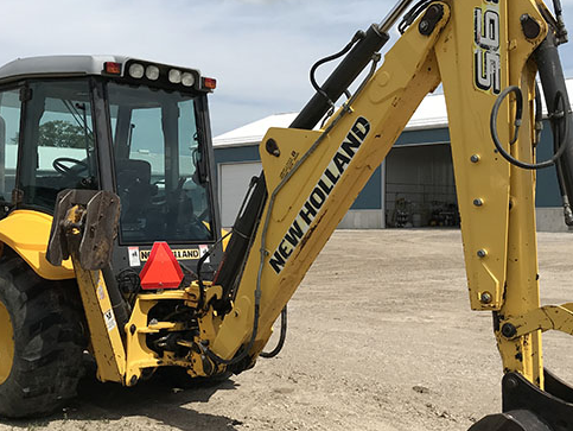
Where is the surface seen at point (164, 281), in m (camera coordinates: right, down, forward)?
(-0.86, 0.47, 5.76)

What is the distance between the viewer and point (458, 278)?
16401mm

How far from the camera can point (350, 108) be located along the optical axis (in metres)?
4.57

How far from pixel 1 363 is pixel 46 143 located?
5.54ft

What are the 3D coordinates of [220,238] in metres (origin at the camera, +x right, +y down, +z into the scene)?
(-0.52, 0.18, 6.41)

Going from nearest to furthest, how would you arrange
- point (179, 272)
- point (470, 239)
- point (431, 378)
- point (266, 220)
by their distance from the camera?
point (470, 239) < point (266, 220) < point (179, 272) < point (431, 378)

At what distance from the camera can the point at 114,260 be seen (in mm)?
5698

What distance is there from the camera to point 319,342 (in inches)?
356

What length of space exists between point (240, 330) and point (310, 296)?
8534 millimetres

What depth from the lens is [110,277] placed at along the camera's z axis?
18.0 feet

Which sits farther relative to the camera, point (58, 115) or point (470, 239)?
point (58, 115)

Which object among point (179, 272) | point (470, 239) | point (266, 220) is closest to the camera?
point (470, 239)

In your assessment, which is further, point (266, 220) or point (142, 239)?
point (142, 239)

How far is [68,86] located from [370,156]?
8.47 ft

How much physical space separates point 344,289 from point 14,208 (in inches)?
359

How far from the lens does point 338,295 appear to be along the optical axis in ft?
45.3

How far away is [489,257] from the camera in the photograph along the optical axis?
4000 mm

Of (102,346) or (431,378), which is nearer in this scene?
(102,346)

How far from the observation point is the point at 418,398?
259 inches

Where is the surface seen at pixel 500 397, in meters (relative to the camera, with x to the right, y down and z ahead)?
(1.73, 1.47, 6.70)

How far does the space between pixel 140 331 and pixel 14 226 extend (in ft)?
4.08

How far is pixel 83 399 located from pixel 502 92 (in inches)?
159

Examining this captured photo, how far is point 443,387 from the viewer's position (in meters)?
6.97
